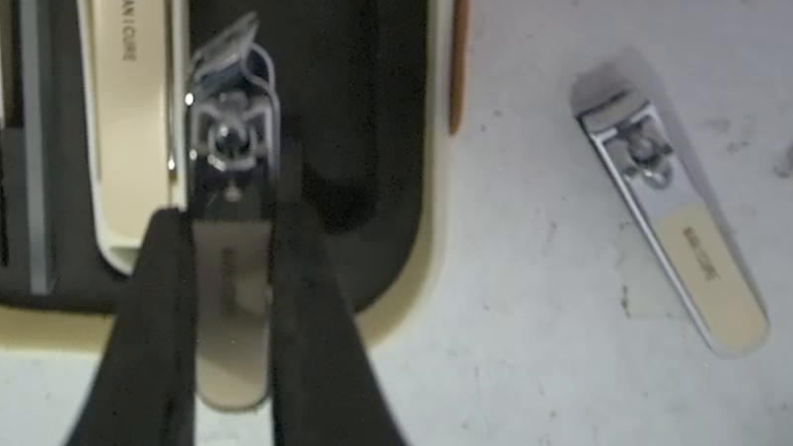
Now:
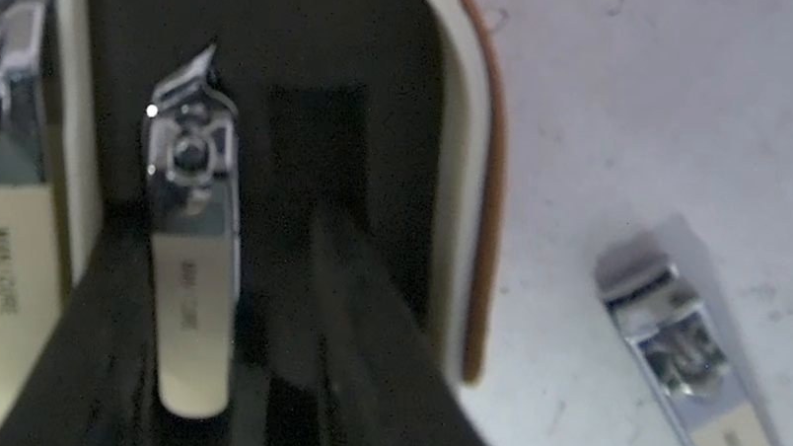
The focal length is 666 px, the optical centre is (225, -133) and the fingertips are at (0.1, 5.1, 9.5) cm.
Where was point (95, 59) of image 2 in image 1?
out of view
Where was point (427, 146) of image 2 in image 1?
out of view
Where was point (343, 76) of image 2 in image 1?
out of view
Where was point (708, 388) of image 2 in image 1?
[658, 172]
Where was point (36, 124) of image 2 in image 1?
out of view
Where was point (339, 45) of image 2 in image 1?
out of view
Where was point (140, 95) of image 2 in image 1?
out of view
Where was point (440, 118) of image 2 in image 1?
out of view
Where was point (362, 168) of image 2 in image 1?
out of view
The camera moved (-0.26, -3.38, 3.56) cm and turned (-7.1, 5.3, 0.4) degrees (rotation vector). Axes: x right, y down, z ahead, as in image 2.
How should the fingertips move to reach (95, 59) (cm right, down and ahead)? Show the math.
Same point in image 1: out of view, so can't triangulate
Depth by eye ≈ 8.0 cm
Right of the camera ≈ -1.6 cm
Down from the camera ≈ 2.1 cm
From the fingertips = (right, down, depth) − fingertips = (-1.6, 2.1, 8.0) − (0.1, 5.1, 9.5) = (-1.7, -3.0, -1.5) cm
Between the fingers? no
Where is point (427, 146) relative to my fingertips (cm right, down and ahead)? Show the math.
Same point in image 1: out of view, so can't triangulate
Depth by eye ≈ 8.3 cm
Right of the camera ≈ 2.5 cm
Down from the camera ≈ 3.2 cm
From the fingertips = (right, down, depth) − fingertips = (2.5, 3.2, 8.3) − (0.1, 5.1, 9.5) = (2.4, -1.9, -1.2) cm
Between the fingers? no
